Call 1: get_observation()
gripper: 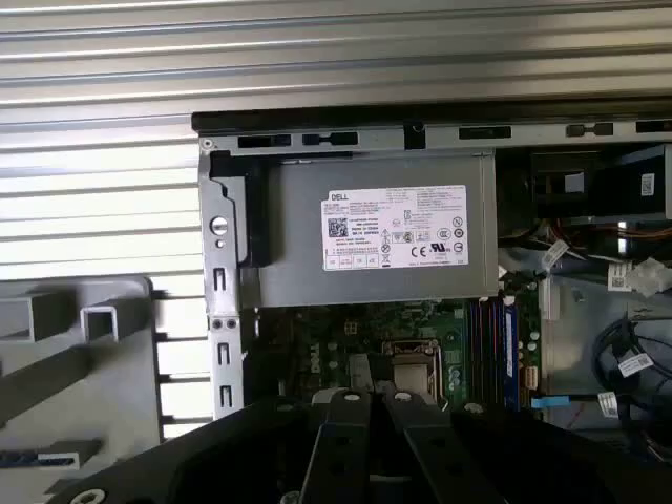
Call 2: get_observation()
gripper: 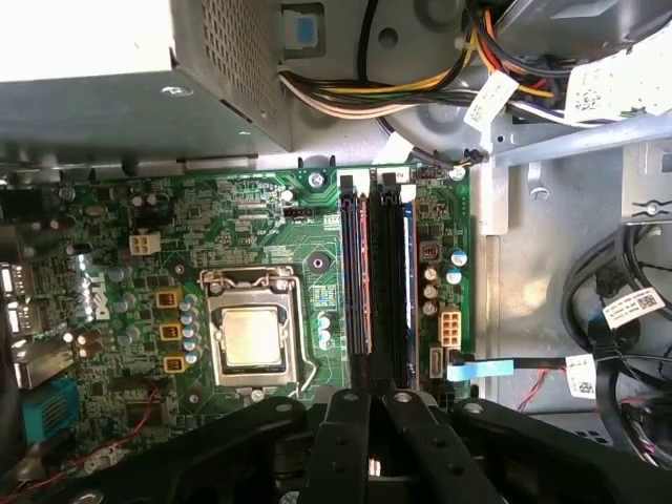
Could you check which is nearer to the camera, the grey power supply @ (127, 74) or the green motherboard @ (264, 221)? I'd say the grey power supply.
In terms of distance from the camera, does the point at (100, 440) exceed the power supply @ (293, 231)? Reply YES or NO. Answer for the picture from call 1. YES.
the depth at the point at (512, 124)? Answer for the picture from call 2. 8 inches or so.
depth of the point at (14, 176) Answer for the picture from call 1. Roughly 15 inches.
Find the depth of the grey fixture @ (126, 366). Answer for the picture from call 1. Roughly 15 inches from the viewpoint.
